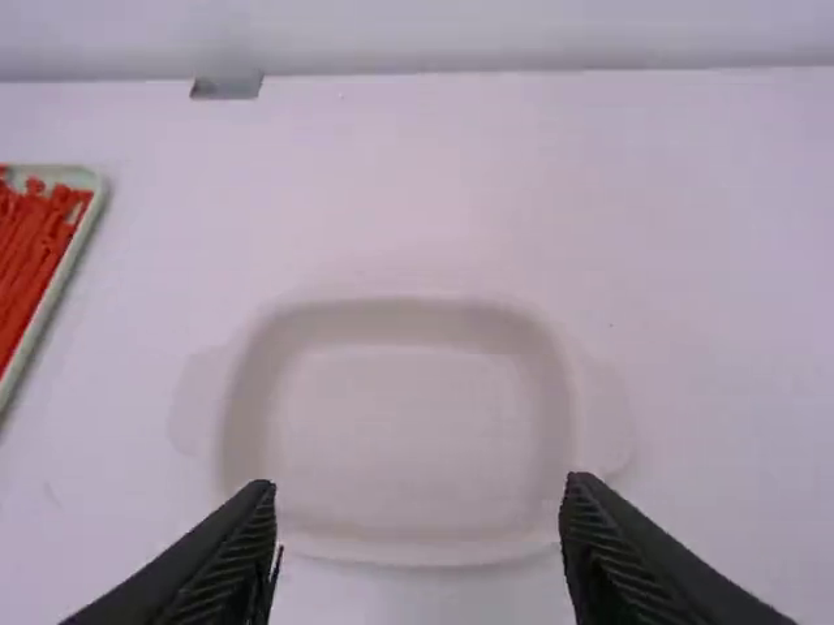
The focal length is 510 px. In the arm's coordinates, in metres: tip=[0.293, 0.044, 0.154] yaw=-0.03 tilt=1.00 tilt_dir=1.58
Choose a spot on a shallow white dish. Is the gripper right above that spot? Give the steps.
Shallow white dish: at (403, 417)
Spot straight below the gripper: (443, 580)
Offset right in the picture ≈ -0.022 m
Offset up in the picture ≈ 0.087 m
Picture right, in the arm's axes = (cos(yaw), sin(yaw)) = (cos(-0.03), sin(-0.03)) = (1.000, -0.030)
Picture up, in the arm's axes = (-sin(yaw), cos(yaw)) = (0.030, 1.000)
Move = offset right × picture right + offset up × picture up = -0.022 × (1.000, -0.030) + 0.087 × (0.030, 1.000) = (-0.019, 0.088) m
New position = tip + move = (0.293, 0.044) + (-0.019, 0.088) = (0.274, 0.132) m
Length of the move = √((-0.019)² + 0.088²) = 0.090 m
Lined up (within 0.02 m)? 0.090 ≥ 0.02, so no
